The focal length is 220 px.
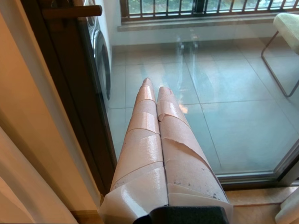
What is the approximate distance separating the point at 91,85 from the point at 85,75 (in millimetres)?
32

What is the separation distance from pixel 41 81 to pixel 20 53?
91mm

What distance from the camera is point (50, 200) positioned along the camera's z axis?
1.943 ft

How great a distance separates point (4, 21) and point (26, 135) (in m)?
0.273

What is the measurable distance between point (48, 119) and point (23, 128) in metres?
0.066

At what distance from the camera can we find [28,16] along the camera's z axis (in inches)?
14.48

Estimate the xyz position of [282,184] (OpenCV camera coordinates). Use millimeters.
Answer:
(658, 361, 1104)

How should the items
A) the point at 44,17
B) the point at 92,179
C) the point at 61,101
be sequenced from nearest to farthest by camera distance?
the point at 44,17, the point at 61,101, the point at 92,179

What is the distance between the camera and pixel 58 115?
0.510 metres

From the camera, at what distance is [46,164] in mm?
584

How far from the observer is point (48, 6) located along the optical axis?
1.181 ft

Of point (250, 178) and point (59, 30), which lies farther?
point (250, 178)

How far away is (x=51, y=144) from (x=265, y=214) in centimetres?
106.6

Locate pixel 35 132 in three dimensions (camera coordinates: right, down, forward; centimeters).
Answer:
(-26.6, 4.8, 48.2)

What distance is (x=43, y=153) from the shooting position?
54.5 cm

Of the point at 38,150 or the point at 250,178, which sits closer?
the point at 38,150

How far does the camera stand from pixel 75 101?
546mm

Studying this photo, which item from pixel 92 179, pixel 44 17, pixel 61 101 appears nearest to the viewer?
pixel 44 17

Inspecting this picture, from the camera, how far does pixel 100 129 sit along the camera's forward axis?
2.112ft

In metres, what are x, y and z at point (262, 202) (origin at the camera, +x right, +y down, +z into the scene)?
(0.560, 0.453, 1.096)

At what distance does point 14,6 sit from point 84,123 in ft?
1.138

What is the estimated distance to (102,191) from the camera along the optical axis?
3.106 ft

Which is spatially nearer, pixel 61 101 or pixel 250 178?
pixel 61 101
